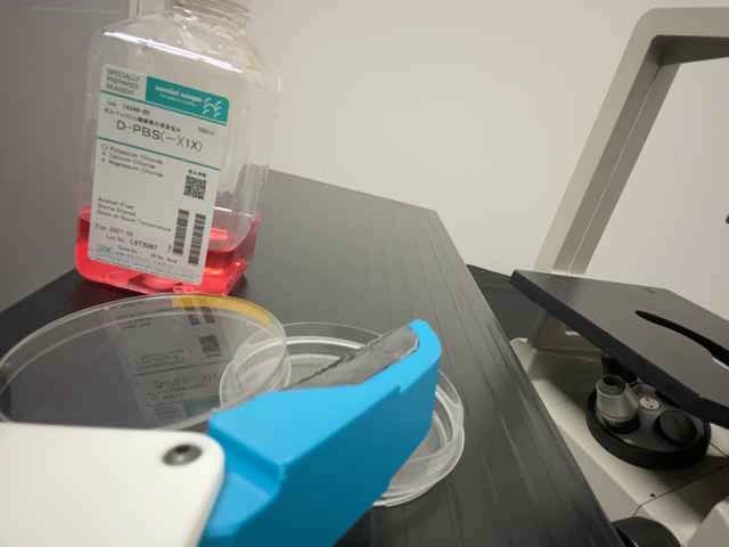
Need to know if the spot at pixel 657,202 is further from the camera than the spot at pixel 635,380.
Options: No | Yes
Yes
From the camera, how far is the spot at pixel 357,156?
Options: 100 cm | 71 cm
100 cm
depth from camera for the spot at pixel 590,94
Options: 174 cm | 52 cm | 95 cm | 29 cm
95 cm
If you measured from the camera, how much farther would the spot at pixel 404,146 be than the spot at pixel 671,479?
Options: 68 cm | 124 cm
68 cm
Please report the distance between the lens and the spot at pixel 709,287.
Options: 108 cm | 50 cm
108 cm
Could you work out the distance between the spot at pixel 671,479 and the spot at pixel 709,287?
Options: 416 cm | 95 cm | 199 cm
95 cm
